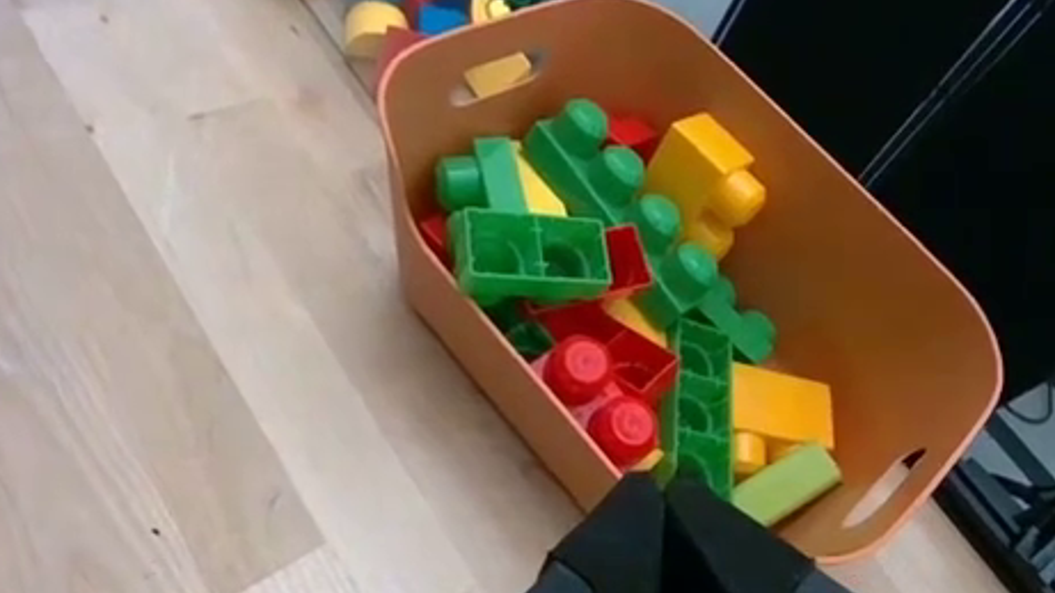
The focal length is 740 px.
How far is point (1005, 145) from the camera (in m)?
1.26
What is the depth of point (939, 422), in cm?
33.8
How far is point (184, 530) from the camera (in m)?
0.31
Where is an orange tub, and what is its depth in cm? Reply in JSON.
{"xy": [870, 307], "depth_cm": 37.5}
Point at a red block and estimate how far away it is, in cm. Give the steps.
Pixel: (625, 250)
Endpoints: (627, 225), (627, 294)
Span in the image = 294 - 225 = 69 px
Actual span: about 3.3 cm
Depth = focal length * actual span / span in the image = 740 * 3.3 / 69 = 35.4 cm
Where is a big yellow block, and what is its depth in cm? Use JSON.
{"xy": [779, 401], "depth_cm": 38.9}
